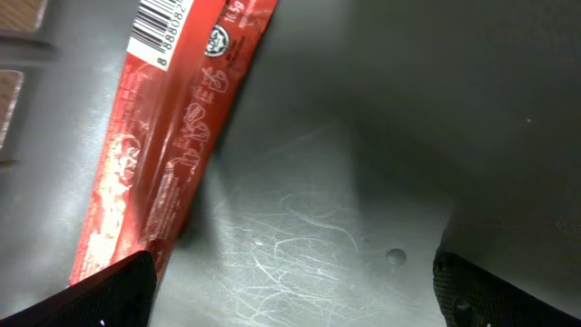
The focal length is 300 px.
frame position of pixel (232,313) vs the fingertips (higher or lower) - lower
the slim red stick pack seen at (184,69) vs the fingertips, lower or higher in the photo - higher
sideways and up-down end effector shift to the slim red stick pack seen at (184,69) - left: 3 cm / up: 6 cm
